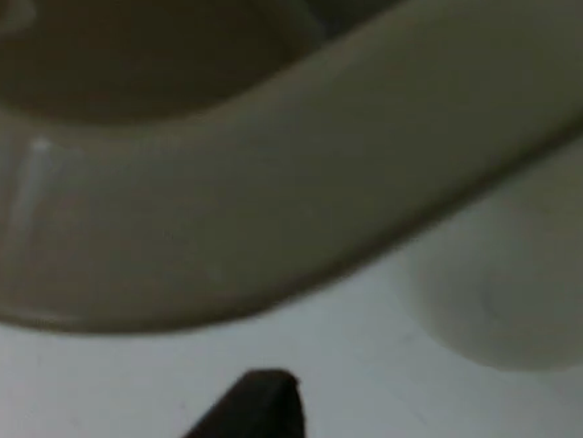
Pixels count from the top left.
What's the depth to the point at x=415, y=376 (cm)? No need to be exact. 16 centimetres.
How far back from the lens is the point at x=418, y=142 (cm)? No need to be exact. 8 centimetres.
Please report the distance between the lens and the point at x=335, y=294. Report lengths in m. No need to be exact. 0.17 metres.
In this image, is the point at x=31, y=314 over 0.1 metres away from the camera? No.
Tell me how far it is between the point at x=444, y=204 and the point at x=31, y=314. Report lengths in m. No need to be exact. 0.03 metres.
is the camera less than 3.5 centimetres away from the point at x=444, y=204 No.
